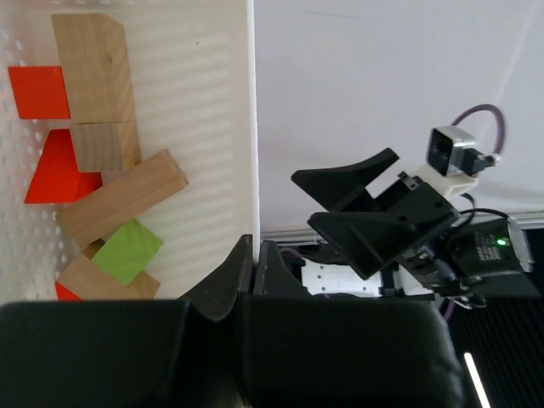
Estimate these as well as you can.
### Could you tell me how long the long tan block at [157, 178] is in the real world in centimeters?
Roughly 8 cm

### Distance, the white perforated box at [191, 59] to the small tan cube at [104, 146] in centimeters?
Roughly 7 cm

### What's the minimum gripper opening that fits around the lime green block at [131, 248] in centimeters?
Roughly 4 cm

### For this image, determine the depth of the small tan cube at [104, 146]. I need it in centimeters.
Roughly 18 cm

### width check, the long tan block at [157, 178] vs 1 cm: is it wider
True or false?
True

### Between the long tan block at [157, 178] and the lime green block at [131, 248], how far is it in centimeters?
Roughly 5 cm

